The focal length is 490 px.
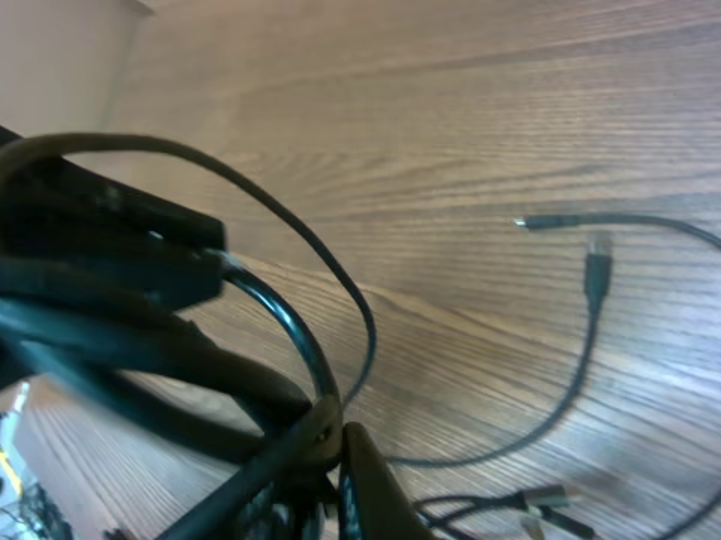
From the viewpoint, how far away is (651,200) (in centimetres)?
31.7

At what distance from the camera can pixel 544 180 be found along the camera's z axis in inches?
14.18

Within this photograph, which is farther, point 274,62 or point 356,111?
point 274,62

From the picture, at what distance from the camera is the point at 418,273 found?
40.7 centimetres

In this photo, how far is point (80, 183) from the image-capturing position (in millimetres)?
99

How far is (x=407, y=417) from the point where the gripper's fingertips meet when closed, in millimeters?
305

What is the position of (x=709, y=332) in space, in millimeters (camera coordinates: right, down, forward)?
(198, 35, 286)

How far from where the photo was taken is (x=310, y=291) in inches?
18.68

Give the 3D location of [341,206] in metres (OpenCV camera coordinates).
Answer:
(-0.019, -0.062, 0.474)

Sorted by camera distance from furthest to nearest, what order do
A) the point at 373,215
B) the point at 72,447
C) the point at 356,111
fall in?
the point at 72,447 → the point at 356,111 → the point at 373,215

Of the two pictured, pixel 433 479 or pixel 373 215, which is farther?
pixel 373 215

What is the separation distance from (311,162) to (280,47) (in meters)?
0.186

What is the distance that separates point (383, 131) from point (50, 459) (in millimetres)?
715

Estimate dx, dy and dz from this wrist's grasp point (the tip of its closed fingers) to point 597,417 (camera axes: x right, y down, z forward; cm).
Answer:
(15.2, 5.7, 21.5)

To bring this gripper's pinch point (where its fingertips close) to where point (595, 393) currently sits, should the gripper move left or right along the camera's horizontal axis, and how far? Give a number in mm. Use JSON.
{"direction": "right", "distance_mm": 153}

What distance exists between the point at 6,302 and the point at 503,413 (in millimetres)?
329

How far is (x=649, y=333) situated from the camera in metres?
0.303

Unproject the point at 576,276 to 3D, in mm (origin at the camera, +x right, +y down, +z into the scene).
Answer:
(144, 4, 335)

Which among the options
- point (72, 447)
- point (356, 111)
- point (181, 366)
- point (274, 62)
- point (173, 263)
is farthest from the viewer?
point (72, 447)

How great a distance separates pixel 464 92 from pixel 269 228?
243 mm

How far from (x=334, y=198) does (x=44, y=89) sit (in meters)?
0.636

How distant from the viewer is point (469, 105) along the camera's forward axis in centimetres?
41.2

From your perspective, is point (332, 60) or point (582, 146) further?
point (332, 60)

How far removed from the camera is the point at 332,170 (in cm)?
49.1

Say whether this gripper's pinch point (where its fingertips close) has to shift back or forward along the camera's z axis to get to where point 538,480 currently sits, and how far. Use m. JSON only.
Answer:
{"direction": "forward", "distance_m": 0.227}

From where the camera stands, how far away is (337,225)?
18.60 inches

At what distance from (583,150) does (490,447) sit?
0.218m
